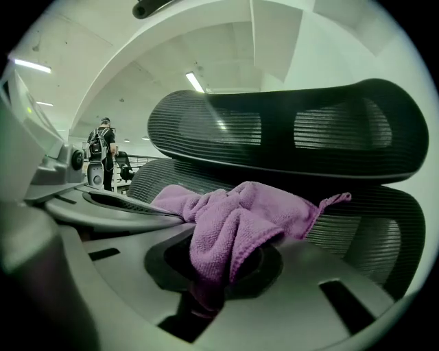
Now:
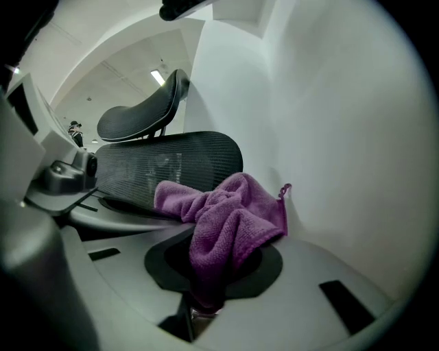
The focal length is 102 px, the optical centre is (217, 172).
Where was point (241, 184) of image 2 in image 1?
moved
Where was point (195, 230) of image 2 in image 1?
on the gripper
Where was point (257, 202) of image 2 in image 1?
moved
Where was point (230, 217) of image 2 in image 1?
on the gripper
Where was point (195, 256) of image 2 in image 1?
on the gripper
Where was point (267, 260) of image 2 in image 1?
on the gripper
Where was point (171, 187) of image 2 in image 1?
moved
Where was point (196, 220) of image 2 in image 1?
on the gripper
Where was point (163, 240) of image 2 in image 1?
on the gripper
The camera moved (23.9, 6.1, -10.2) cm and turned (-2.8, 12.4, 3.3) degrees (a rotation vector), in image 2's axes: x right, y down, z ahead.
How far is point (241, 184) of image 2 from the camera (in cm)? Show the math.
Same point in image 1: it moved, so can't triangulate
Depth by eye ≈ 10.8 cm
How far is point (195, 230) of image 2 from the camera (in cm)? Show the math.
Same point in image 1: it moves with the camera, so can't triangulate
Depth by eye ≈ 7.7 cm
